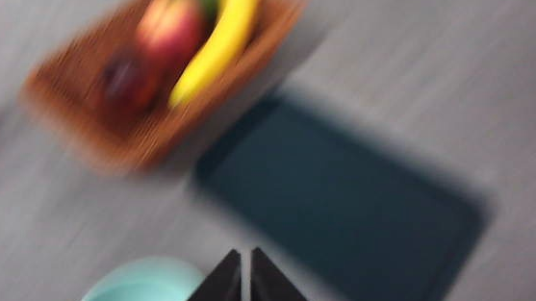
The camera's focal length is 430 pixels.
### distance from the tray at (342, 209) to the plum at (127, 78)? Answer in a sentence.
The distance from the tray to the plum is 26.5 centimetres.

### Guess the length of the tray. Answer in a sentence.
The true length of the tray, not its pixel size, is 27.0 centimetres.

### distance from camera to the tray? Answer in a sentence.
From the lens, the tray is about 42.6 centimetres away.

